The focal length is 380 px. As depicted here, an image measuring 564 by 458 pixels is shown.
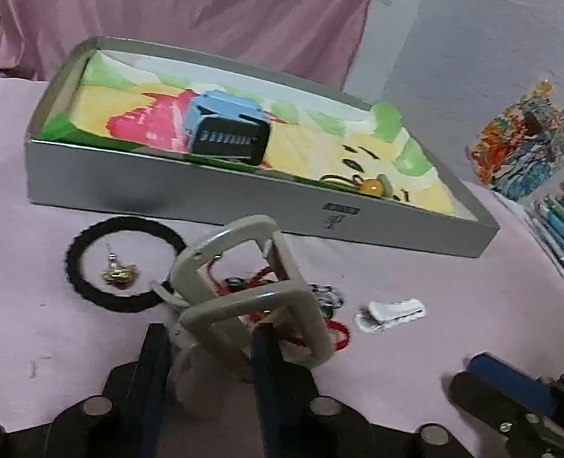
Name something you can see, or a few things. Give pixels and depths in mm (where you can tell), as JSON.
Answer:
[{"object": "grey box", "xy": [205, 202], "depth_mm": 181}, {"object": "blue watch", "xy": [226, 128], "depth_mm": 161}, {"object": "white clip", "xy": [392, 314], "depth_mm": 191}, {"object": "black ring band", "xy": [74, 264]}]

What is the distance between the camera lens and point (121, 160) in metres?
0.15

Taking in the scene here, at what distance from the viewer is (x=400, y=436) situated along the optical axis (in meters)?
0.07

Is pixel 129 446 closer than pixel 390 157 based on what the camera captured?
Yes

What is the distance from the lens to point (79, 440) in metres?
0.06

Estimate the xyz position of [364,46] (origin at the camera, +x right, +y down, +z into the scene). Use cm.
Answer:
(34.0, -68.4, 128.7)

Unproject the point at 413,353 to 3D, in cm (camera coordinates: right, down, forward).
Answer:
(7.1, 6.3, 18.1)

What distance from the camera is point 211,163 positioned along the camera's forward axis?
0.17 meters

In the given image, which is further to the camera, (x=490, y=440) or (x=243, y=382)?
(x=490, y=440)

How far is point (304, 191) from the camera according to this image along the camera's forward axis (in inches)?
7.54

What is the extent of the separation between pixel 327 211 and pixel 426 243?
99 mm

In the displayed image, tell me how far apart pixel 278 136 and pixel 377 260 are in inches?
5.84

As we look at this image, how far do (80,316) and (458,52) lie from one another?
1341 millimetres

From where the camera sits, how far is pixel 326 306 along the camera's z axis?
0.17 meters

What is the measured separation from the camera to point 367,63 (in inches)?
52.53

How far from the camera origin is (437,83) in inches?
46.49

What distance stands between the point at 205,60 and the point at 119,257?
28.7cm

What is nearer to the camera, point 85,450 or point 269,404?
point 85,450
